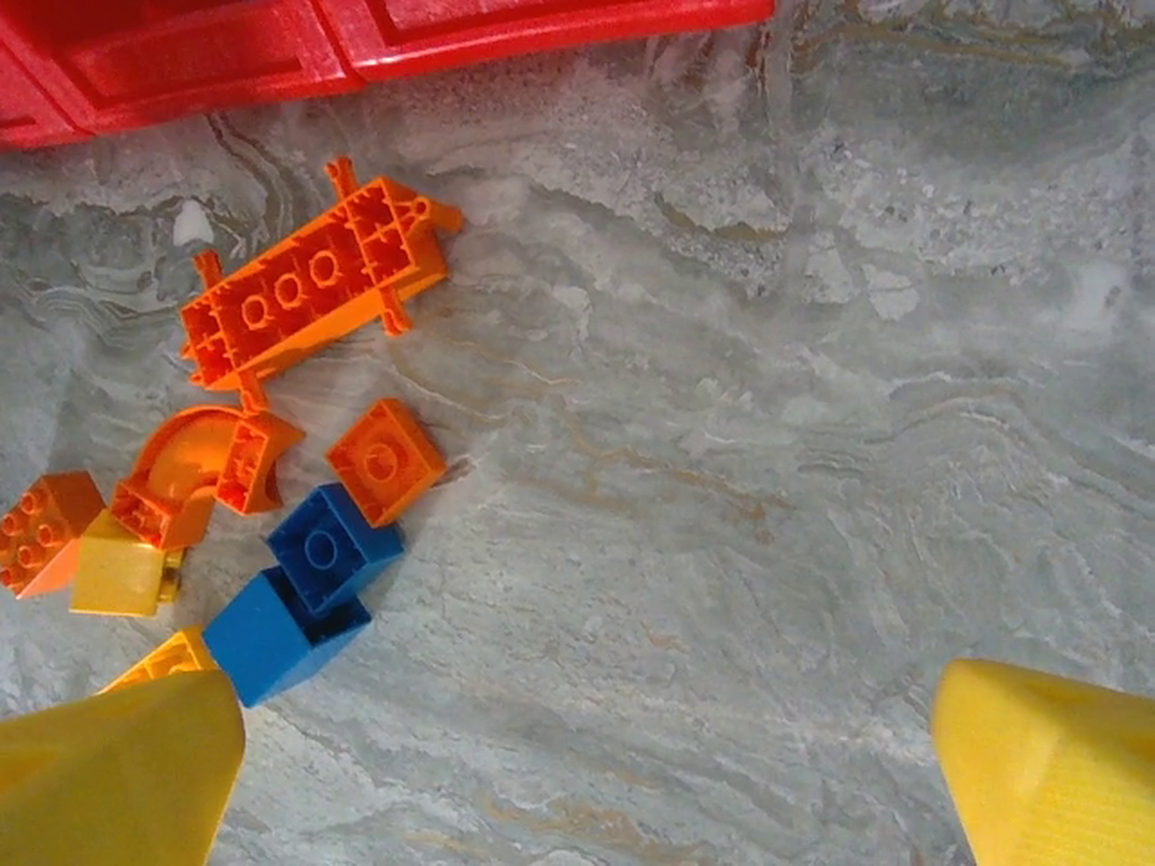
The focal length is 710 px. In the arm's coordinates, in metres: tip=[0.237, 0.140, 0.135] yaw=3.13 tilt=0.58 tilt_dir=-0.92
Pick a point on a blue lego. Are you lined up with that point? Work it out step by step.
Blue lego: at (331, 554)
Where the gripper would land: (740, 552)
Gap right in the picture: about -0.133 m
Gap up in the picture: about -0.003 m
Picture right, in the arm's axes = (cos(yaw), sin(yaw)) = (cos(3.13), sin(3.13)) = (-1.000, 0.012)
Picture up, in the arm's axes = (-sin(yaw), cos(yaw)) = (-0.012, -1.000)
Move = gap right * picture right + gap up * picture up = -0.133 * (-1.000, 0.012) + (-0.003) * (-0.012, -1.000) = (0.133, 0.001) m
Goal = tip + move = (0.237, 0.140) + (0.133, 0.001) = (0.370, 0.141) m
Distance to move = sqrt(0.133^2 + 0.001^2) = 0.133 m
Lined up (within 0.02 m)? 0.133 >= 0.02, so no
